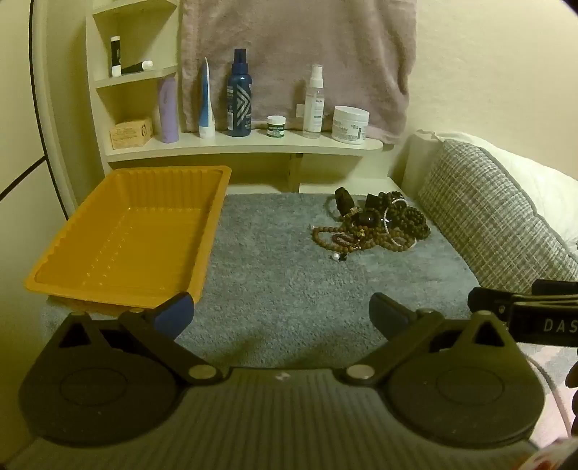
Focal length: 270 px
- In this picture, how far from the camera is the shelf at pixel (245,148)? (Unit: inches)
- 16.3 in.
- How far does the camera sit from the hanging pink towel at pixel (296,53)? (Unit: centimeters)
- 39.4 cm.
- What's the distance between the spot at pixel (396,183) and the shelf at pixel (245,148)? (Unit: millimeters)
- 410 mm.
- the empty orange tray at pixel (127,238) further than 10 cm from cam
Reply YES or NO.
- YES.
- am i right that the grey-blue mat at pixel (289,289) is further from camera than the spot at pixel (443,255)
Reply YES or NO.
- NO.
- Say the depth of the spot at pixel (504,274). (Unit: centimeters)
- 29.8 cm.
